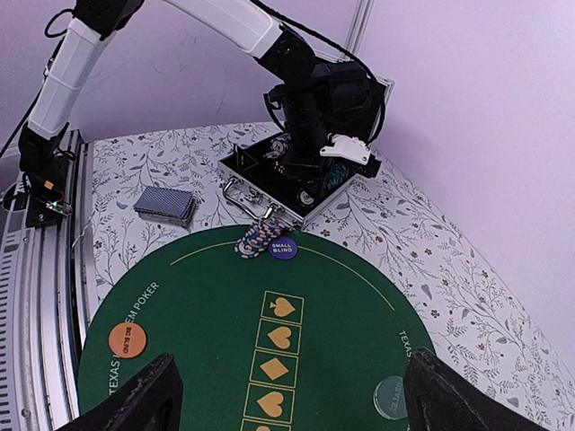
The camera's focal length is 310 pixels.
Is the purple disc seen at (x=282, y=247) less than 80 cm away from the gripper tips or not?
Yep

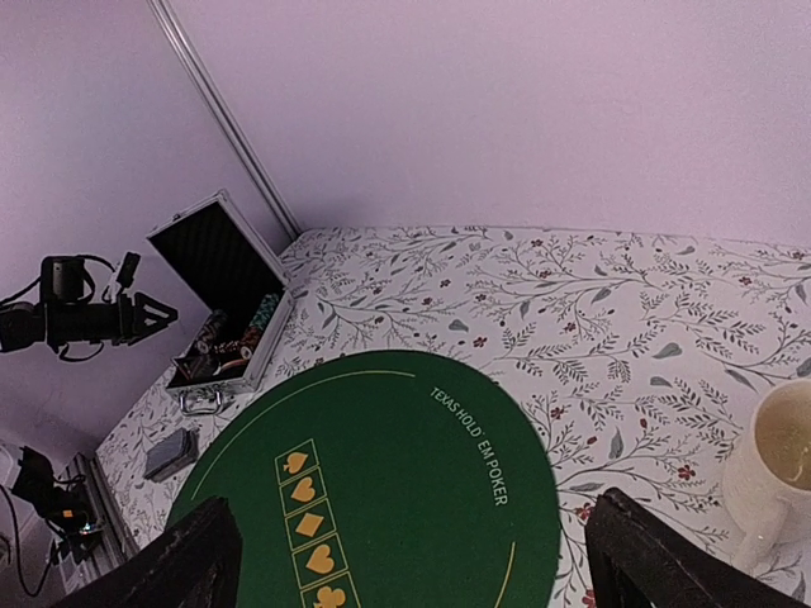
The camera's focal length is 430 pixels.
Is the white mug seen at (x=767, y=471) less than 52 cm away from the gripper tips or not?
Yep

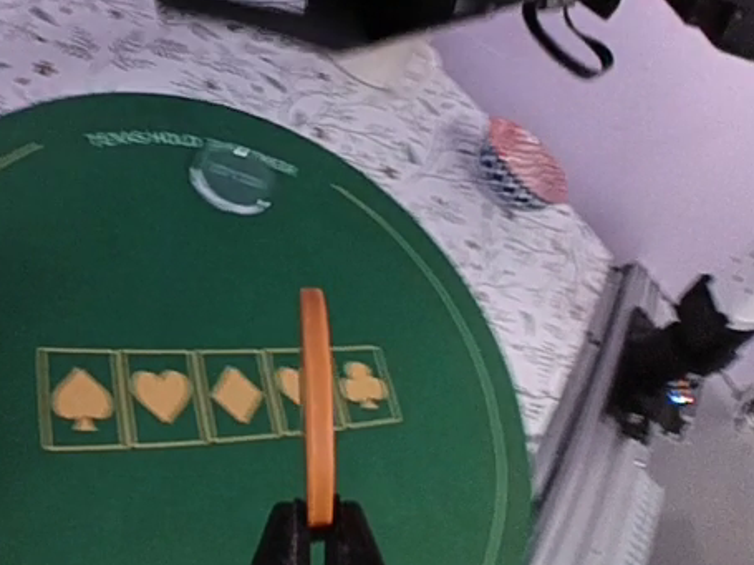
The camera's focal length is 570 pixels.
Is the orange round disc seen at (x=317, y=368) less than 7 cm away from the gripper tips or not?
Yep

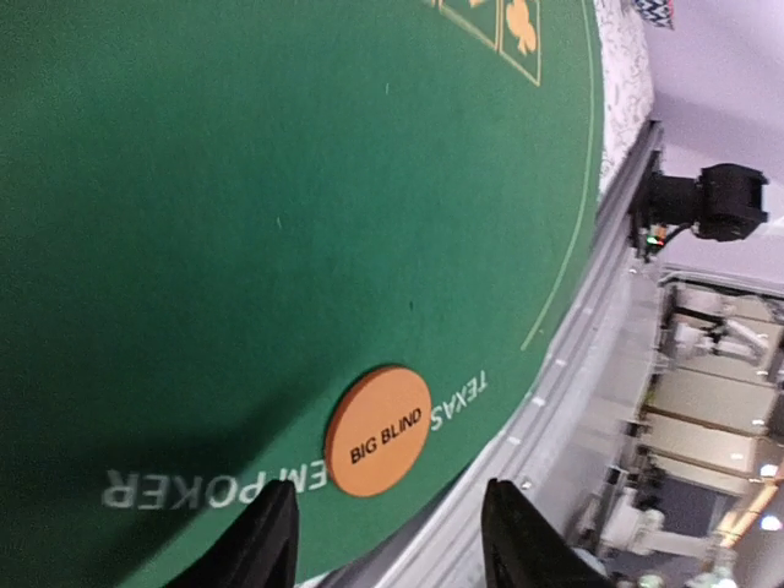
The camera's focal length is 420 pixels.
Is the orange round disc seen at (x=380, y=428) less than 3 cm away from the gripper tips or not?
Nope

